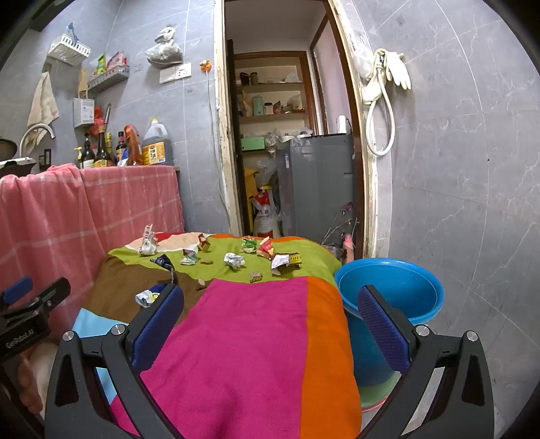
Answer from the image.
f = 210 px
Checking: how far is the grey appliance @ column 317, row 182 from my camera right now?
around 131.7 cm
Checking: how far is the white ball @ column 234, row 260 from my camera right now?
around 41.7 cm
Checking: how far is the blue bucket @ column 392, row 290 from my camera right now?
around 48.7 cm
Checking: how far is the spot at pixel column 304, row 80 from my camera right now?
around 186.6 cm
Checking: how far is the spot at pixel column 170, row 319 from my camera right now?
around 8.7 cm
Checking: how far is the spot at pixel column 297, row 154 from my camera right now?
around 126.0 cm
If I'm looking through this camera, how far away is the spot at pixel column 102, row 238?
around 35.4 cm
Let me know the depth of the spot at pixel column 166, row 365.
around 16.9 cm
